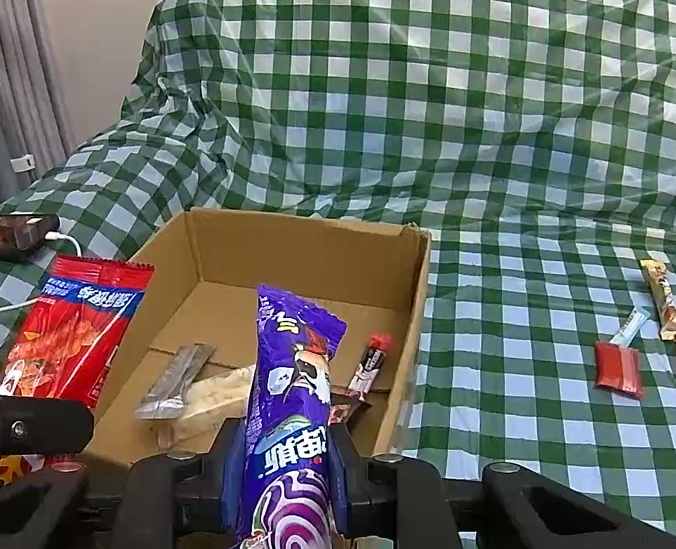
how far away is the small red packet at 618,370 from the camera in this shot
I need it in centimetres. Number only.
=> 50.8
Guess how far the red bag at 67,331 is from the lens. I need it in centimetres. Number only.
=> 17.9
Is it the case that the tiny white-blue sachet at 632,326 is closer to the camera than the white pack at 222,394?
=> no
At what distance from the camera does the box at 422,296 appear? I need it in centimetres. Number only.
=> 44.3
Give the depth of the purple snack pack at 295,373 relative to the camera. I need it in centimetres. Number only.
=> 14.7
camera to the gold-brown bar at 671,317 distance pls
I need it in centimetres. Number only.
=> 55.7
